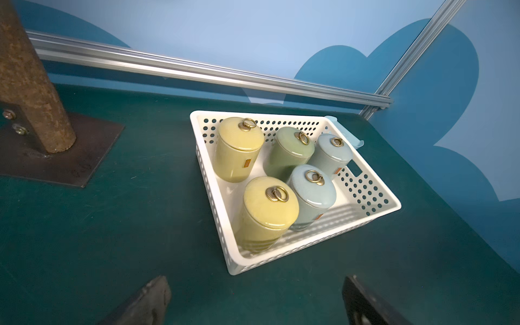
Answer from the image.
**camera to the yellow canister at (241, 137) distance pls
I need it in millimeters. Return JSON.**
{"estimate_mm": 289}

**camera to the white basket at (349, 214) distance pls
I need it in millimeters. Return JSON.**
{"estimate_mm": 386}

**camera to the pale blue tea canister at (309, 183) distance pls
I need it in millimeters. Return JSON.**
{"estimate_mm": 268}

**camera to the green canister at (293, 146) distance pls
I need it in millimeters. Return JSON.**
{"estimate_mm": 321}

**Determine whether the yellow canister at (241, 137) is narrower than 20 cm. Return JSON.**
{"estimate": true}

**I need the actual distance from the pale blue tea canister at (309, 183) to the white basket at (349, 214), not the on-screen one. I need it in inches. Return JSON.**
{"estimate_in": 7}

